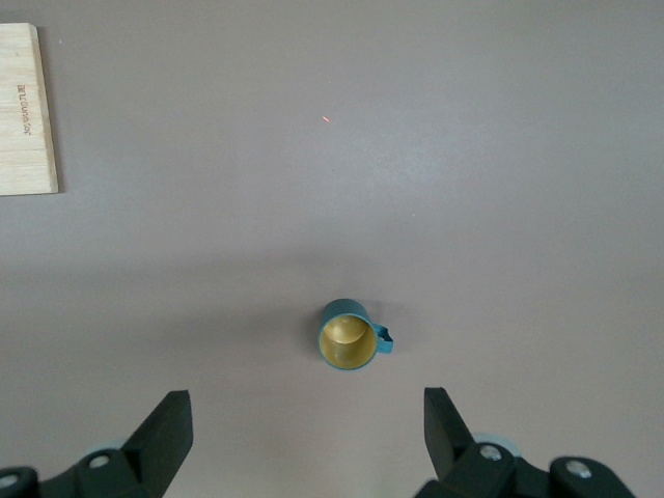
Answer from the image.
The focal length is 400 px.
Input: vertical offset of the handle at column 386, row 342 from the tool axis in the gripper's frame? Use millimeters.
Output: down: 114 millimeters
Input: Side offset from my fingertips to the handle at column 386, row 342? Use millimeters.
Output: right: 87 millimeters
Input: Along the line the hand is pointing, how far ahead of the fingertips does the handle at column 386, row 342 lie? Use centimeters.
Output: 38.5 centimeters
